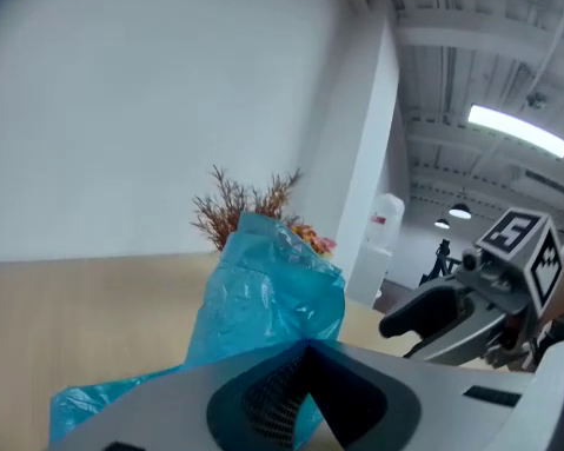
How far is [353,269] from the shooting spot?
138.4 cm

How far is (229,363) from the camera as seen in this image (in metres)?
0.071

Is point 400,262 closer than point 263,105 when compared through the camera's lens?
No

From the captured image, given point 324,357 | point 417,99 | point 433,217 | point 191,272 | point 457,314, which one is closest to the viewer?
point 324,357

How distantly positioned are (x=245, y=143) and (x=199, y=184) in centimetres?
24.3

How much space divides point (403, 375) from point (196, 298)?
41.0 centimetres

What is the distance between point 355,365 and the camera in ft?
0.195

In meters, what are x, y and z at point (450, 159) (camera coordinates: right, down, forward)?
(3.145, -1.412, 2.482)

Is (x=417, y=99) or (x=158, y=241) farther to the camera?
(x=417, y=99)

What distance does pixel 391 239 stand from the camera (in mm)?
1355

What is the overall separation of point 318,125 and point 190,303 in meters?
1.041

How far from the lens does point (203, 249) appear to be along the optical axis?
0.653 m

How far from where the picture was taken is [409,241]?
11.842 ft

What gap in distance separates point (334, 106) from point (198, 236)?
39.59 inches

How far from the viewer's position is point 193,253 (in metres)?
0.621

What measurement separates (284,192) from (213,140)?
39.7 centimetres

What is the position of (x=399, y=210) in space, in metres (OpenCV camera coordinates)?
(0.990, -0.156, 1.320)

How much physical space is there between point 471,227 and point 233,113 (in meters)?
5.088

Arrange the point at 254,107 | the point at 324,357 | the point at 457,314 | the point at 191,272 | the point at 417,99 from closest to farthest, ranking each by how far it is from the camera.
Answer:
the point at 324,357, the point at 457,314, the point at 191,272, the point at 254,107, the point at 417,99

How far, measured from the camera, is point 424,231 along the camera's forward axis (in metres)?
3.483

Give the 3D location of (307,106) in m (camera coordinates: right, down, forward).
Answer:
(0.118, -0.633, 0.864)

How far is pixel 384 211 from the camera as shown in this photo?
4.446 feet
